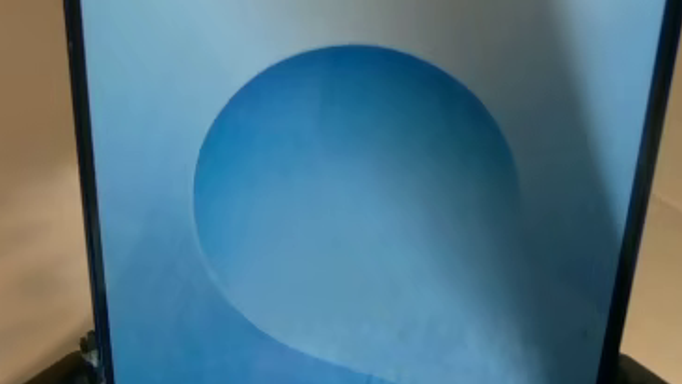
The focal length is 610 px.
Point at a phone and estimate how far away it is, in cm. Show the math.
Location: (375, 10)
Opposite edges: (81, 171), (651, 171)
Apparent size = 651 - 81 = 570 px
True size ≈ 7.6 cm
Distance = focal length * true size / apparent size = 610 * 7.6 / 570 = 8.1 cm
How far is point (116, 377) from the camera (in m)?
0.09
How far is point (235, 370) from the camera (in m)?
0.09
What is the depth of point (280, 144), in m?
0.08
